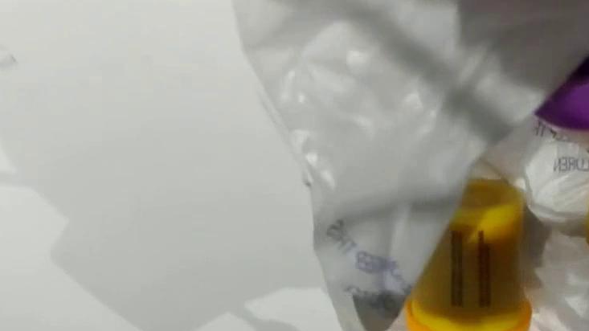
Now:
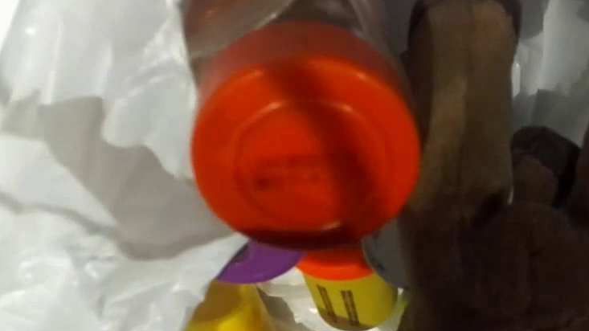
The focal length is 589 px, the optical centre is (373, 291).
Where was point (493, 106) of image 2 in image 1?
out of view
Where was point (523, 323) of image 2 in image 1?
moved
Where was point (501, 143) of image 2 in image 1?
out of view
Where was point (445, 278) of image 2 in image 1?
out of view
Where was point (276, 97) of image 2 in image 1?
out of view
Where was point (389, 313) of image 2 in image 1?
out of view
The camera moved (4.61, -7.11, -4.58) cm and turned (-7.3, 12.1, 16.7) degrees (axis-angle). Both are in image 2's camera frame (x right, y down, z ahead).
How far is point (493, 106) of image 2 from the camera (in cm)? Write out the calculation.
Match in image 1: out of view, so can't triangulate
Depth ≈ 12.7 cm
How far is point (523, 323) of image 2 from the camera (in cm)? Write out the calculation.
Match in image 1: it moved, so can't triangulate
Depth ≈ 12.0 cm
